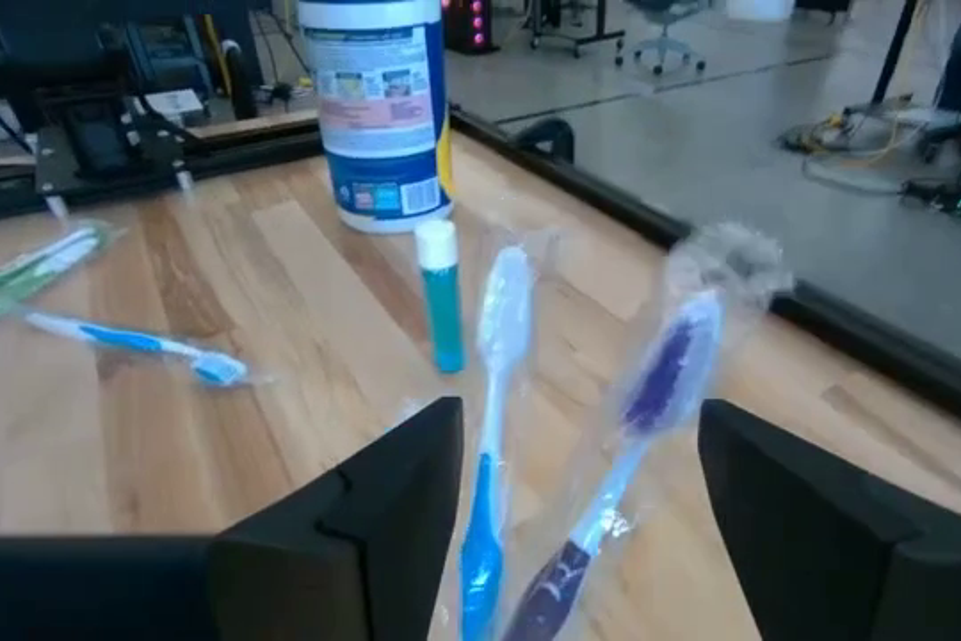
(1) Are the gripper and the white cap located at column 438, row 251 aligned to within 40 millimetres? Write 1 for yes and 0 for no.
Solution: 0
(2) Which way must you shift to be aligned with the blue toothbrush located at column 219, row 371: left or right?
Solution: left
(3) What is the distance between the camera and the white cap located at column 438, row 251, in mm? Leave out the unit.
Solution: 316
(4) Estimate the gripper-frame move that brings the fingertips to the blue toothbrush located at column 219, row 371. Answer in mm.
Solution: 199 to the left, 96 down, 224 forward
